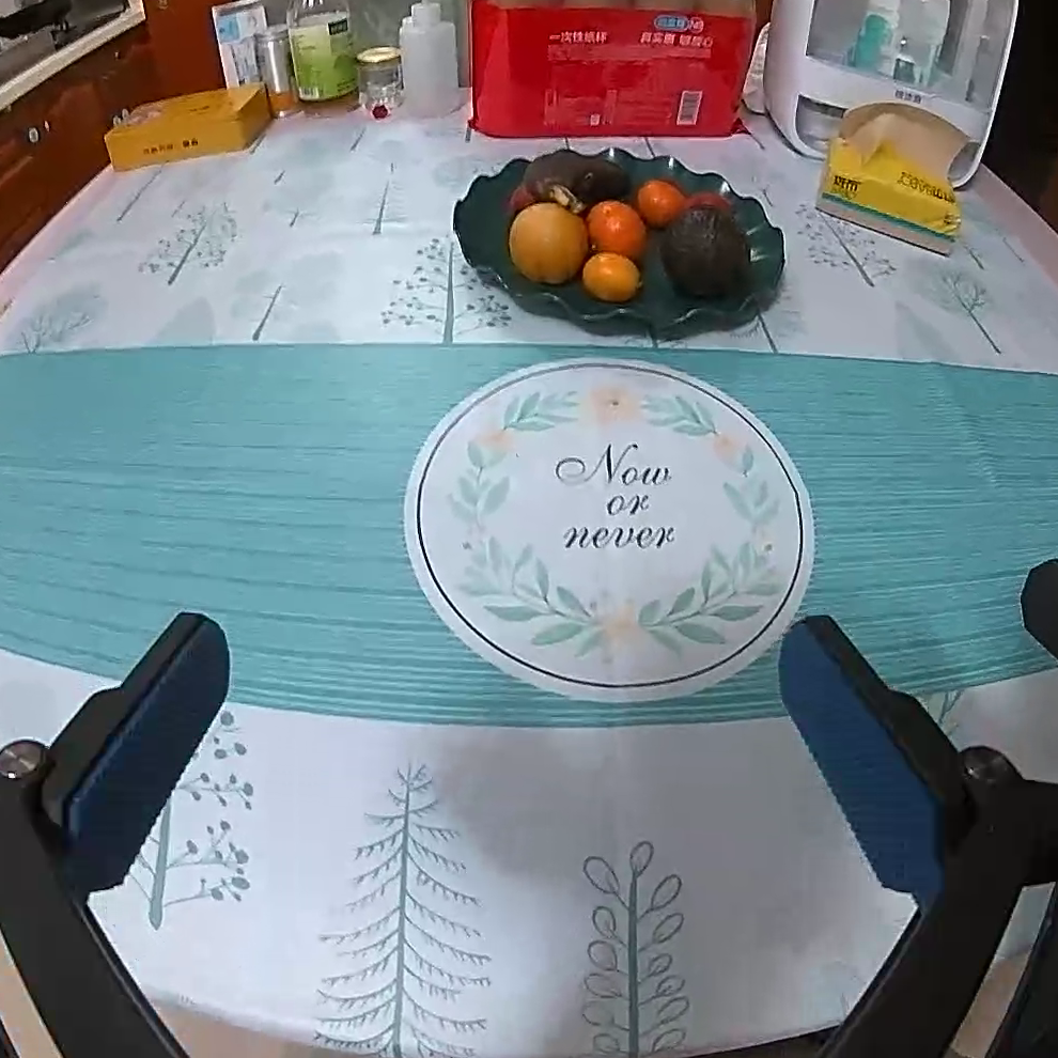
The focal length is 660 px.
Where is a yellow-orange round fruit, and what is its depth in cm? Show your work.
Position in the image: (548, 242)
Opposite edges: (511, 226), (582, 262)
Span in the image = sqrt((582 - 511)^2 + (262 - 226)^2) = 80 px
Real span ≈ 5.2 cm
Distance from the camera = focal length * real span / span in the image = 660 * 5.2 / 80 = 42.9 cm
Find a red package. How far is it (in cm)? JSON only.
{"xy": [607, 73], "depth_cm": 55.5}
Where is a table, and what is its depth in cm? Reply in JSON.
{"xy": [74, 310], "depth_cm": 44.4}
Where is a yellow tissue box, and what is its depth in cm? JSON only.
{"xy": [891, 180], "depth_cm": 47.0}
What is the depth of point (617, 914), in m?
0.190
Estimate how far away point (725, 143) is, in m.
0.621
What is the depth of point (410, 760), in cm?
23.5
